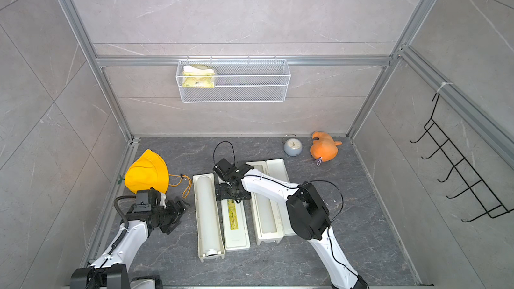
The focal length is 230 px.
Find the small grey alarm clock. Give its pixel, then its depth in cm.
(292, 146), 113.2 cm
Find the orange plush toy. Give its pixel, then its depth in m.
(324, 148), 1.077 m
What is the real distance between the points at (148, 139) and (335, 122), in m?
0.982
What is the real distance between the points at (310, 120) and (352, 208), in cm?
47.0
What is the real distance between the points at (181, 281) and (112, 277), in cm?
43.3
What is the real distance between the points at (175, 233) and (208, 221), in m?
0.145
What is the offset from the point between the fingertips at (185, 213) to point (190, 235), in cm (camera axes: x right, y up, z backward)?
1.6, -8.8, -1.8
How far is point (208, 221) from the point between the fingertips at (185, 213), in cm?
9.2
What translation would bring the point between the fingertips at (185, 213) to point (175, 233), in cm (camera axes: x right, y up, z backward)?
-4.3, -8.5, -2.3
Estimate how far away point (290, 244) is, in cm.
87.5
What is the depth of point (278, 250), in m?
0.857
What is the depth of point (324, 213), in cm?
61.2
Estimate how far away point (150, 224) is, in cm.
64.1
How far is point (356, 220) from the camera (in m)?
0.937
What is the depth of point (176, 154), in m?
1.161
